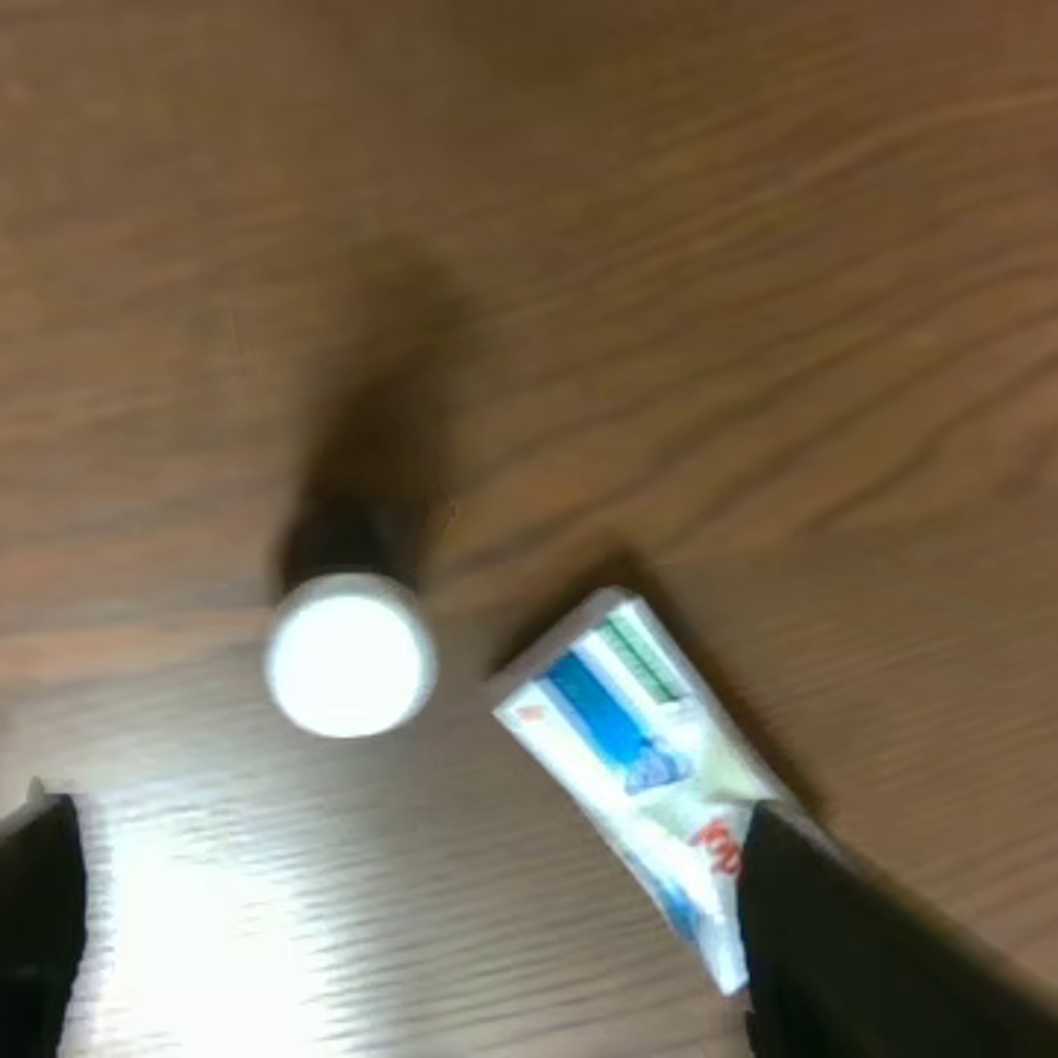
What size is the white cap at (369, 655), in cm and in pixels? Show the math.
True size ≈ 3.2 cm
Opposite edges: (268, 655), (433, 655)
Size in the image = 433 - 268 = 165 px
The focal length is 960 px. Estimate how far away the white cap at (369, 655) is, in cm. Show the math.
Depth = focal length * true size / size in the image = 960 * 3.2 / 165 = 18.6 cm
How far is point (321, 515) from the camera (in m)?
0.292
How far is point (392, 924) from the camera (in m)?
0.311
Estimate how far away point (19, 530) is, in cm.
28.7
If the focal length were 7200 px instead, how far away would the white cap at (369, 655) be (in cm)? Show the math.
Depth = focal length * true size / size in the image = 7200 * 3.2 / 165 = 139.6 cm
